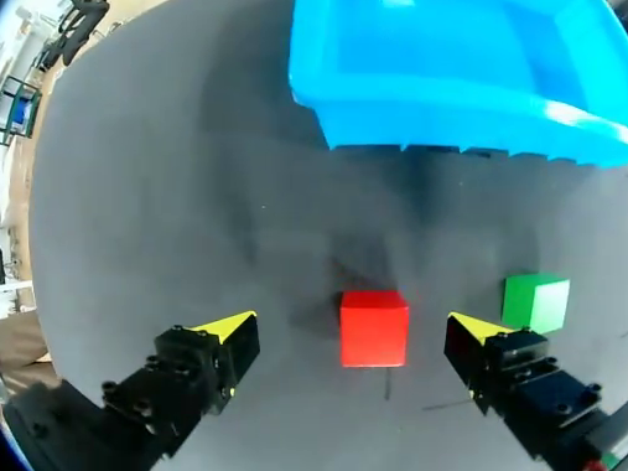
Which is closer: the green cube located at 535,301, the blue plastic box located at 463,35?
The closer one is the green cube.
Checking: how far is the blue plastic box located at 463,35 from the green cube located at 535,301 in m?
That's roughly 0.170 m.
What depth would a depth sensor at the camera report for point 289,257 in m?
0.138 m from the camera.
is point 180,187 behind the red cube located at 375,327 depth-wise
yes
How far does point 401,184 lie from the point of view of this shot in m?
About 0.128 m from the camera.
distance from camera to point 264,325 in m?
Point 264,325 sits about 0.141 m away.
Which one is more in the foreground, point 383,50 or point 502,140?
The closer one is point 502,140.
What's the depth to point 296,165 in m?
0.136 m from the camera.
